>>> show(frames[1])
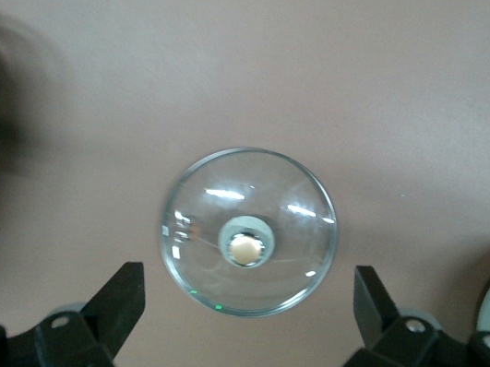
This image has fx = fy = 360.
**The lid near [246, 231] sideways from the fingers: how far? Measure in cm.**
Left: 2.3 cm.

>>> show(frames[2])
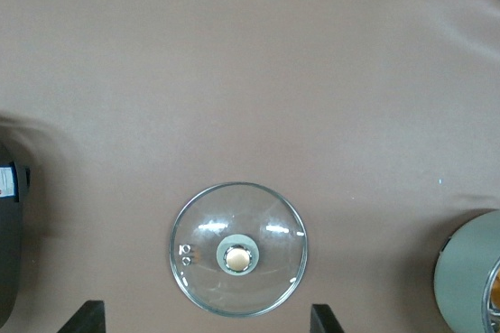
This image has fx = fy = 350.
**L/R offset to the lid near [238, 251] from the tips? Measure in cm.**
Right: 2.3 cm.

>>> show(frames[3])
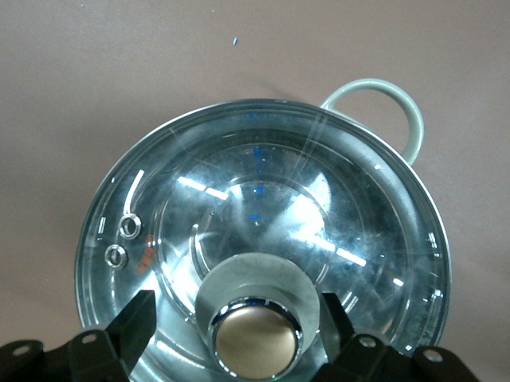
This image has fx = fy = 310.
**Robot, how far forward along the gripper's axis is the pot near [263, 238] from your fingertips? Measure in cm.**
5.5 cm.

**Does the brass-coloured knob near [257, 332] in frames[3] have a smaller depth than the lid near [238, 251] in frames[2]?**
Yes.

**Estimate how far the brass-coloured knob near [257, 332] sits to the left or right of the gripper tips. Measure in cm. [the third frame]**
Right: 1.0 cm.

